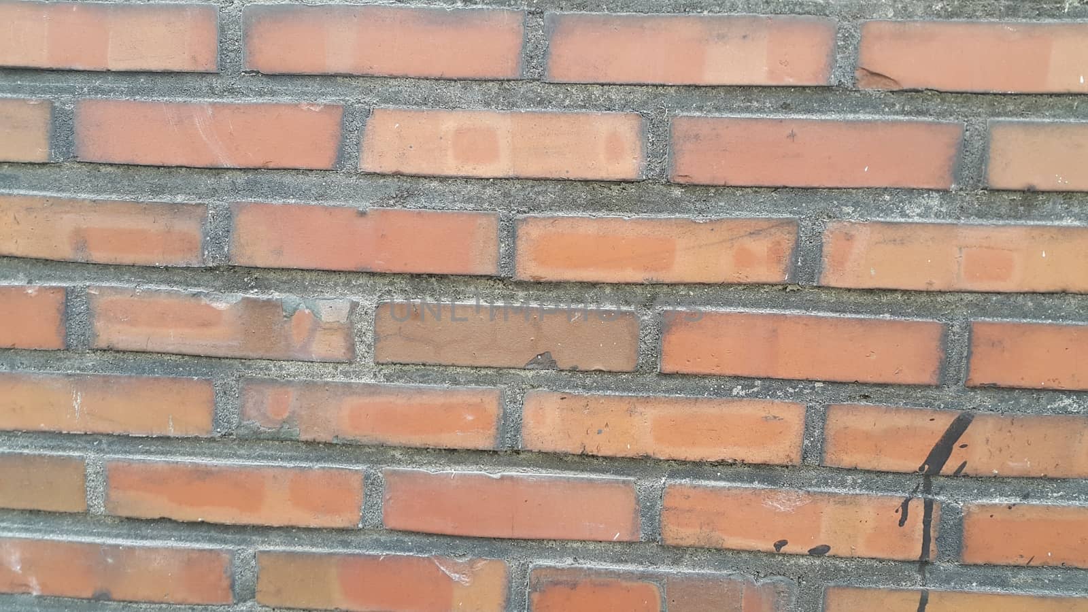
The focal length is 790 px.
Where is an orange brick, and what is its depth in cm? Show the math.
Location: (815, 151)
Endpoints: (674, 149), (959, 154)
Apparent size = √((959 - 674)² + (154 - 149)²) = 285 px
Physical size ≈ 22.0 cm
Distance = focal length · physical size / apparent size = 790 · 22.0 / 285 = 61.0 cm
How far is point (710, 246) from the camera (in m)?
0.616
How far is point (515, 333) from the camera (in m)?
0.629
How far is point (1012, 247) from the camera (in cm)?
60.6
